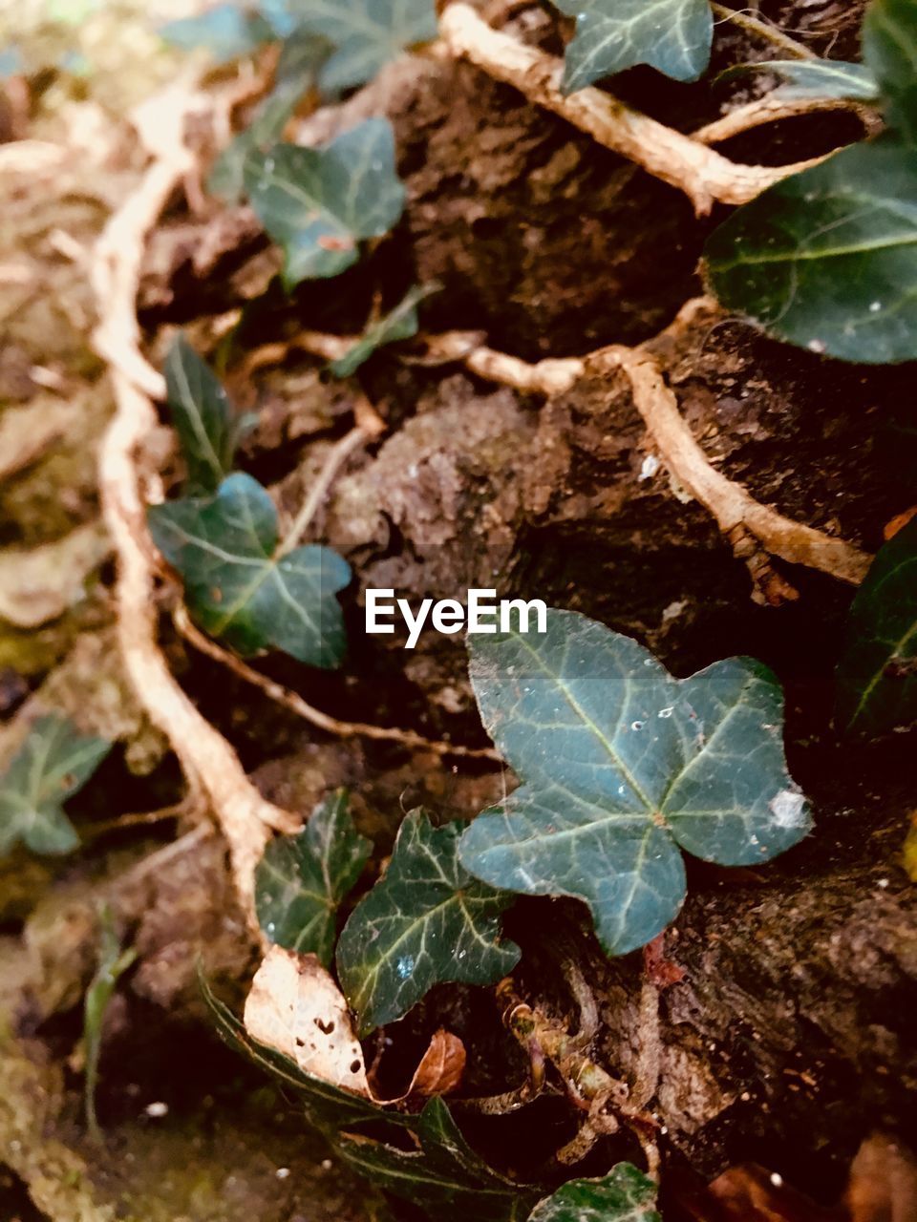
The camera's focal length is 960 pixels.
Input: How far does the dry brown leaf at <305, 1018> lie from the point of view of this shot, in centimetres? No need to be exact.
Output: 12 cm from the camera.
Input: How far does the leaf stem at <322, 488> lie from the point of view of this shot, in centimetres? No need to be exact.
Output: 17 cm from the camera.
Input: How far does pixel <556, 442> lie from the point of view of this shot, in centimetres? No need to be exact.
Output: 14 cm from the camera.
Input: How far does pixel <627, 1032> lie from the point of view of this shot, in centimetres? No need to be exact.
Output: 12 cm from the camera.
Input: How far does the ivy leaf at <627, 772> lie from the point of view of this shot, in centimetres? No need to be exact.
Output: 11 cm from the camera.
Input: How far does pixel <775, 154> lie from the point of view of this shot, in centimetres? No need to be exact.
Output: 13 cm from the camera.
